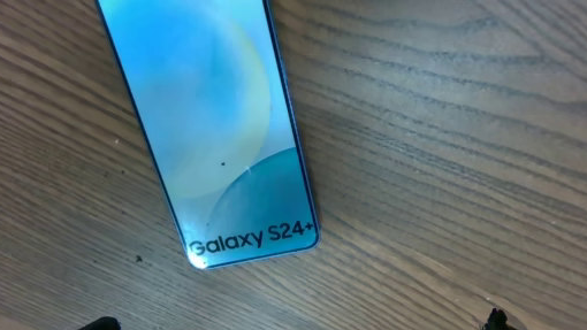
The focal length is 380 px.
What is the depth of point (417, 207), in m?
0.21
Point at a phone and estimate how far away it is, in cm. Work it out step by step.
Position in the image: (195, 46)
Endpoints: (147, 137), (291, 105)
Size in the image = √((291 - 147)² + (137 - 105)²) = 148 px
True size ≈ 7.2 cm
Depth = focal length · true size / size in the image = 380 · 7.2 / 148 = 18.5 cm
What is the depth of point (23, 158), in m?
0.20
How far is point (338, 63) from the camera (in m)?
0.18
